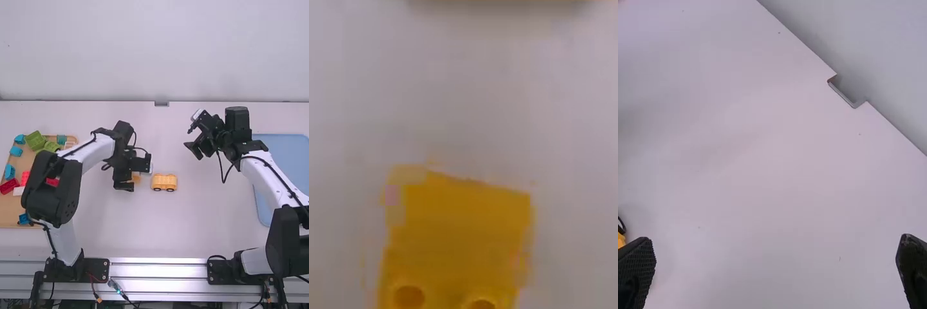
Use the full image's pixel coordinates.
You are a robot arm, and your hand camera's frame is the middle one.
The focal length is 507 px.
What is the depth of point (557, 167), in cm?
12.8
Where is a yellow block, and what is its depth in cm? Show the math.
Pixel: (445, 292)
Edge pixels: (377, 284), (514, 306)
Apparent size = sqrt((514 - 377)^2 + (306 - 284)^2) = 139 px
True size ≈ 3.0 cm
Distance from the camera = focal length * true size / apparent size = 507 * 3.0 / 139 = 10.9 cm
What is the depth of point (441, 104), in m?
0.122
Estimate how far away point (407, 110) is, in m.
0.122
